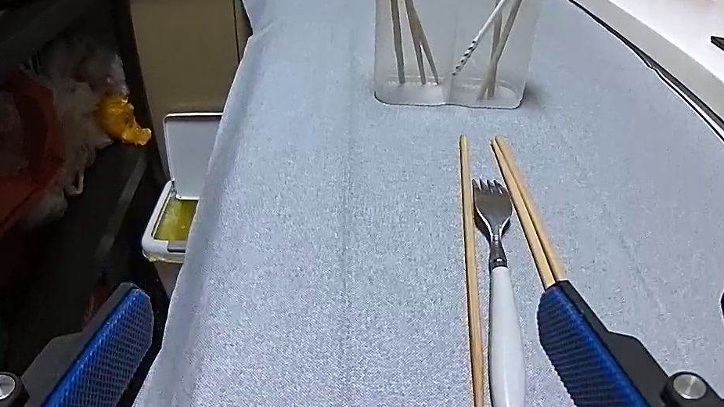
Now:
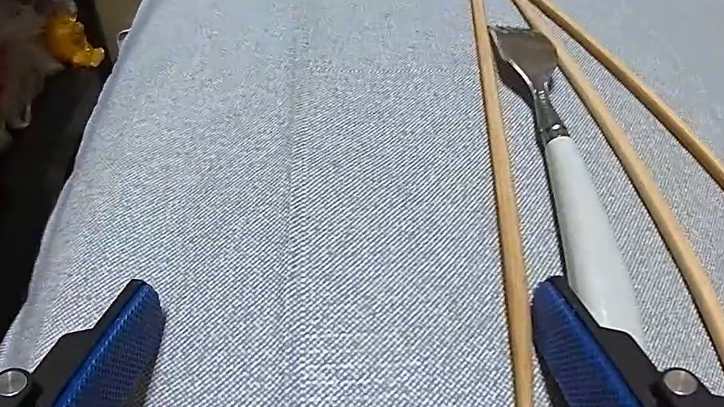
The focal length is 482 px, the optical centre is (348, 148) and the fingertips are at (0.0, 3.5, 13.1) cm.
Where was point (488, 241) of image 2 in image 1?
[454, 323]
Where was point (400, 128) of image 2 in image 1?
[407, 257]
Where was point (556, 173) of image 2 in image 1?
[494, 289]
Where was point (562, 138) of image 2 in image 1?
[501, 267]
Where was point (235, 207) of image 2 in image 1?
[314, 299]
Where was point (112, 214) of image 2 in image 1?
[240, 299]
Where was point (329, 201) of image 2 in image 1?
[366, 299]
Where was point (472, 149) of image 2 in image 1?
[449, 271]
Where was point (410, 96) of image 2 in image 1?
[415, 235]
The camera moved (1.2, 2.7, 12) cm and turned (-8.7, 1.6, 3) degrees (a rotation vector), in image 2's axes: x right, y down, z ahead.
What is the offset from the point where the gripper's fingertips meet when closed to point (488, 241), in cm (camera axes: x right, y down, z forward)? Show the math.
Match in image 1: (454, 323)
Lens distortion: too large to triangulate
Depth by eye ≈ 13.2 cm
Right of the camera ≈ 4.0 cm
Down from the camera ≈ 2.7 cm
Offset = (right, down, depth) - fingertips = (4.0, 2.7, 13.2) - (0.0, 3.5, 13.1) = (4.0, -0.8, 0.1) cm
Is that point where the fingertips would close? maybe
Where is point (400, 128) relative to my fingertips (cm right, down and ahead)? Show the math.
Match in image 1: (407, 257)
Lens distortion: too large to triangulate
Depth by eye ≈ 16.9 cm
Right of the camera = (x - centre x) · depth / focal length = (400 - 348) · 16.9 / 482 = 1.8 cm
Down from the camera = (y - centre y) · depth / focal length = (128 - 148) · 16.9 / 482 = -0.7 cm
Offset = (right, down, depth) - fingertips = (1.8, -0.7, 16.9) - (0.0, 3.5, 13.1) = (1.8, -4.2, 3.8) cm
Is that point where the fingertips would close? no
